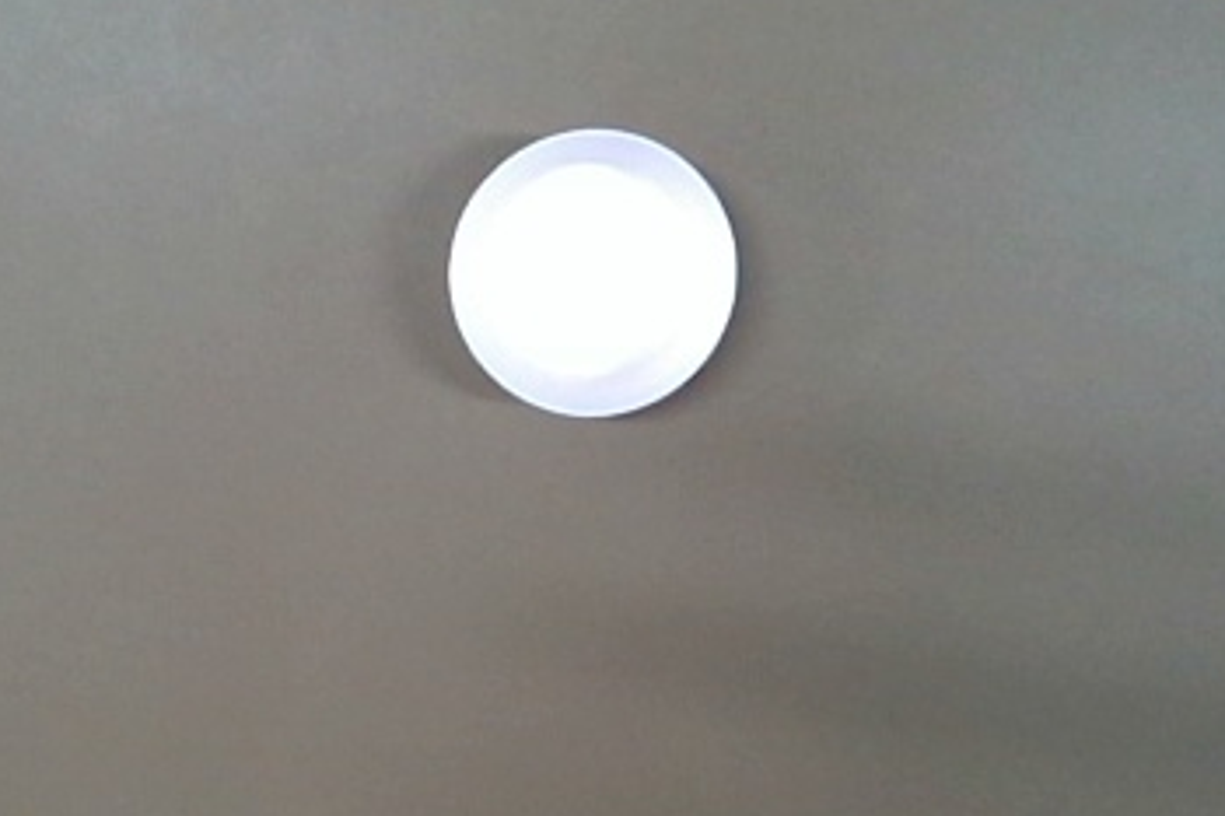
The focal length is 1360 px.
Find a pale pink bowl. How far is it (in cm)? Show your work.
Pixel: (593, 271)
Edges: (449, 274), (736, 274)
Apparent size = 736 - 449 = 287 px
True size ≈ 12.4 cm
Depth = focal length × true size / apparent size = 1360 × 12.4 / 287 = 58.8 cm
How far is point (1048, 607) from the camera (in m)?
0.63
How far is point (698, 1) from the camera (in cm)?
59.2
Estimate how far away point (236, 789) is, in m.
0.66
